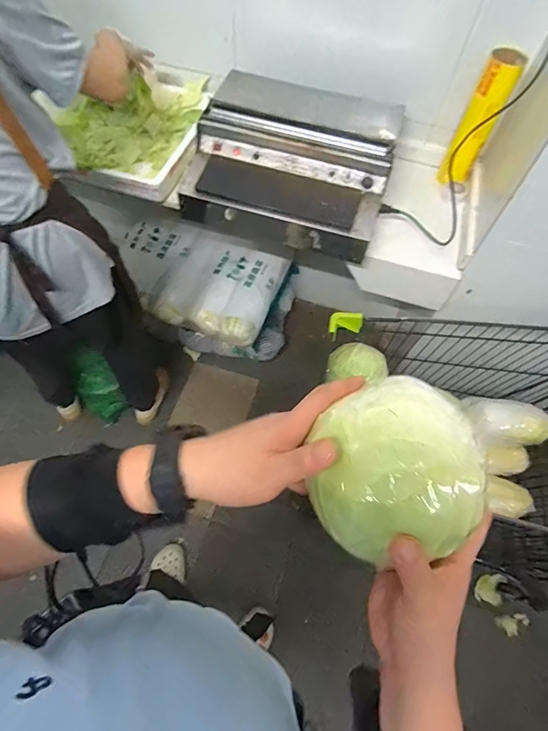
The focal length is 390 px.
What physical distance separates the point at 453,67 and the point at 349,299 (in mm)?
925

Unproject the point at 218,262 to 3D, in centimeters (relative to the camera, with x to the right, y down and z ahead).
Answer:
(-20.9, -38.5, 148.0)

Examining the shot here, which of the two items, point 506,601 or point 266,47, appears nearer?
point 266,47

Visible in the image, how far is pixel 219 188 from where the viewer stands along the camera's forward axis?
985mm

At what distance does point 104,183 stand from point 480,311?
1.152 meters

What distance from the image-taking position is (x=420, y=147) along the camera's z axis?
1.171 m

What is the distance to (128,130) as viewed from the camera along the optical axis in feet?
3.709

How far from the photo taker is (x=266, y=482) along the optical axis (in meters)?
0.275

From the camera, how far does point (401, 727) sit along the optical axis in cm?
28.1

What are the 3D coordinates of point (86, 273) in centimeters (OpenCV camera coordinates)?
(-38.5, -18.7, 80.8)

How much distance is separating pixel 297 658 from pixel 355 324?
41.46 inches

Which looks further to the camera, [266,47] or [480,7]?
[266,47]

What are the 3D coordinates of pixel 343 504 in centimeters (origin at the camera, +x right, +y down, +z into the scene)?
(4.7, 9.4, 26.6)

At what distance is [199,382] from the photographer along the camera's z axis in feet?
5.639

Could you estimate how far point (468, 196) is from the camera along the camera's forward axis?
109.8cm

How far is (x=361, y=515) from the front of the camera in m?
0.264

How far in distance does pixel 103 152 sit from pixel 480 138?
1.028m

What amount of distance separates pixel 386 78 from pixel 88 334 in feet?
4.079

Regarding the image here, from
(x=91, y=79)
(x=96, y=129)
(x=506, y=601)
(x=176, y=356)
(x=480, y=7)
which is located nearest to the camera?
(x=91, y=79)

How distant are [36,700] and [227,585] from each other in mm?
1310

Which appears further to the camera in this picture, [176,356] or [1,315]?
[176,356]

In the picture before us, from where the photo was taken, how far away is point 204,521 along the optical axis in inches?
55.24

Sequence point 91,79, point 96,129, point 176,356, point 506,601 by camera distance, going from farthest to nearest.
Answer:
point 176,356
point 506,601
point 96,129
point 91,79
